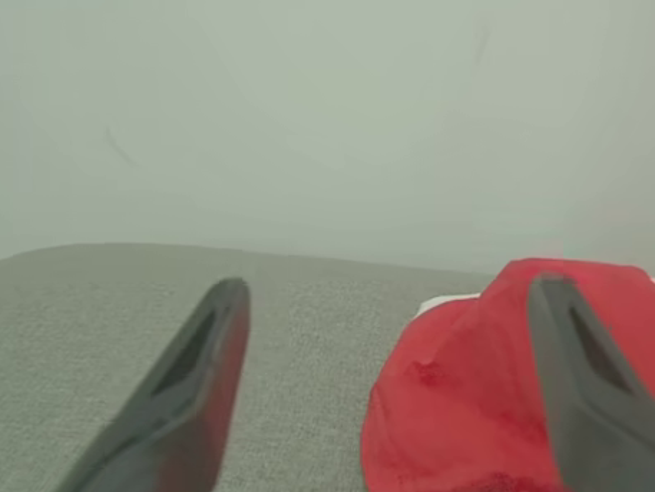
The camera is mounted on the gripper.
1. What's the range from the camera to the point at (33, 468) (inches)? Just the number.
11.3
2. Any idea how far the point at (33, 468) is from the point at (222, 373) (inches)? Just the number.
9.3
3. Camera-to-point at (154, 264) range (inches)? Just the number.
18.7
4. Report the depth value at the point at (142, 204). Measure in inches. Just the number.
26.2
